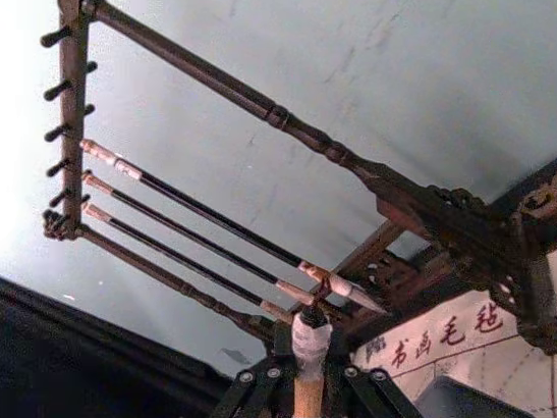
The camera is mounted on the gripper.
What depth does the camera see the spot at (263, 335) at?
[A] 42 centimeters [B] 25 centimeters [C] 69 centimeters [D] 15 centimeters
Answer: [A]
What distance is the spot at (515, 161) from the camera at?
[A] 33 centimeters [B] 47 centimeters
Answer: [A]
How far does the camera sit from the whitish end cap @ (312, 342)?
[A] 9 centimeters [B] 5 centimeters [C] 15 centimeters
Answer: [C]
